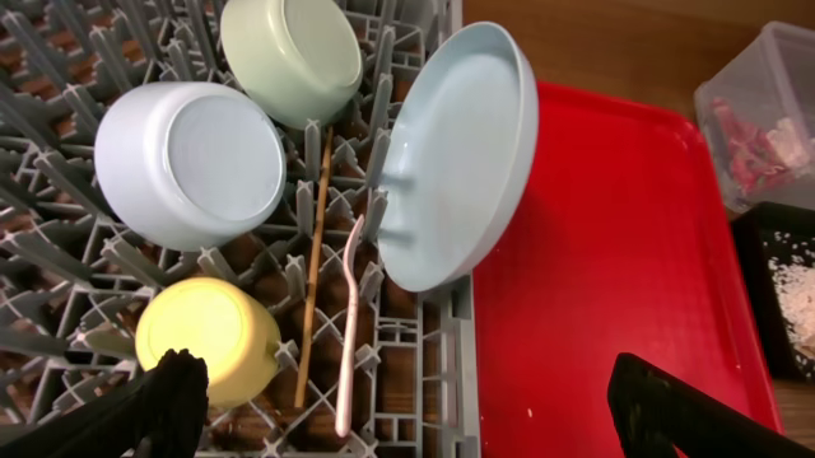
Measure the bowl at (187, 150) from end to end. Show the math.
Actual span ≈ 10.4 cm
Endpoints: (189, 83), (189, 251)
Span in pixels = 251 - 83 = 168 px
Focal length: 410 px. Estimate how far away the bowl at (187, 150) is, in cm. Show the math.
Distance from the camera = focal length × actual span / span in pixels = 410 × 10.4 / 168 = 25.4 cm
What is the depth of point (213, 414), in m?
0.289
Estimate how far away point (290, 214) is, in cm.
34.4
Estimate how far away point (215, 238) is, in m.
0.263
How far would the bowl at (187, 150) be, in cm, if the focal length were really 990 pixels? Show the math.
Distance from the camera = focal length × actual span / span in pixels = 990 × 10.4 / 168 = 61.3 cm
